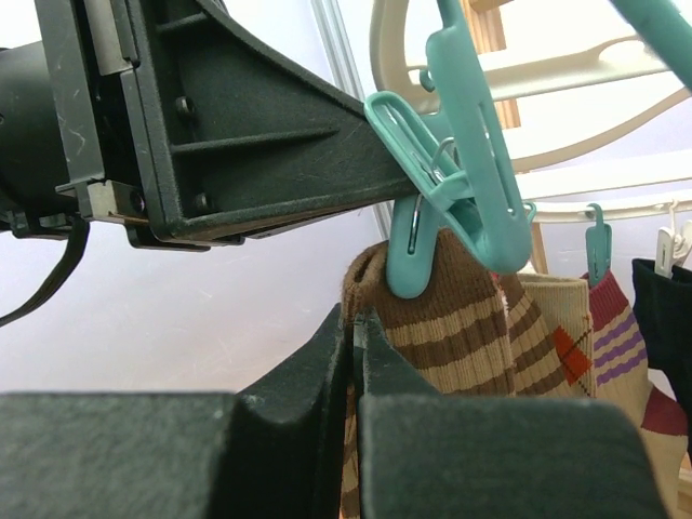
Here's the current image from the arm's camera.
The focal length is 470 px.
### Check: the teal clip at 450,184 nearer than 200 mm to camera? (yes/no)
yes

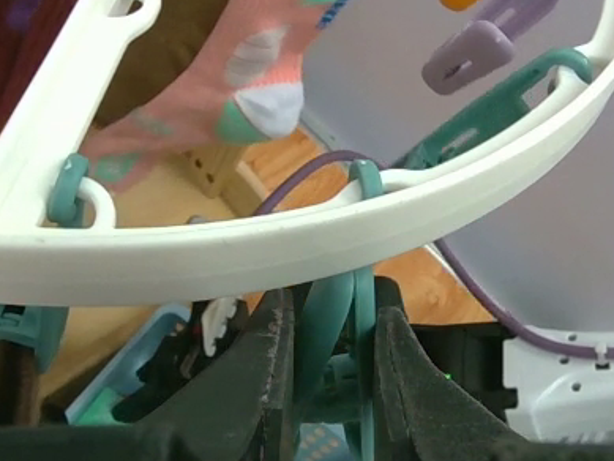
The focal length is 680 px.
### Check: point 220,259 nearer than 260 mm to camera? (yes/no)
yes

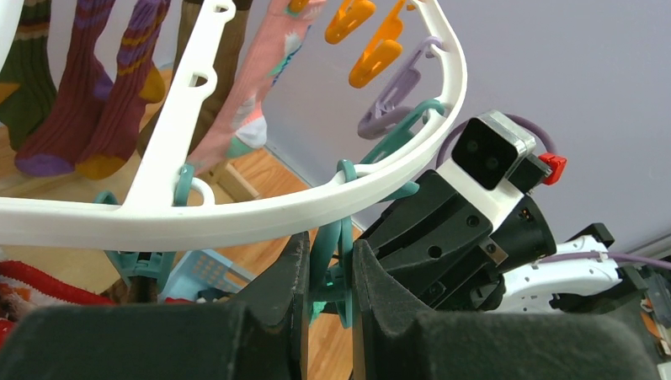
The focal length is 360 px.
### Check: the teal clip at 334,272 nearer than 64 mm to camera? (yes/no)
no

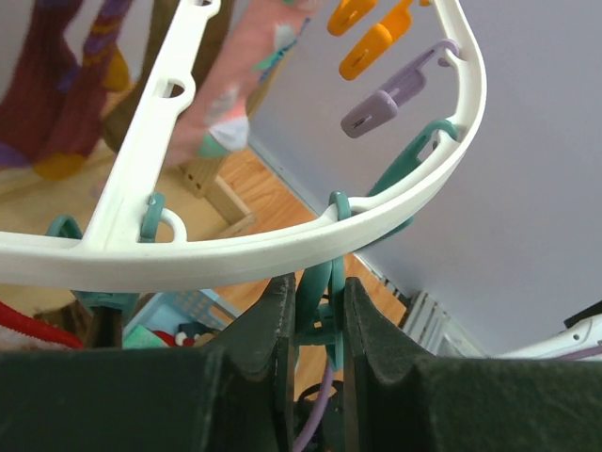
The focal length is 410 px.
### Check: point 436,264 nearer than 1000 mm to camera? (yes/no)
yes

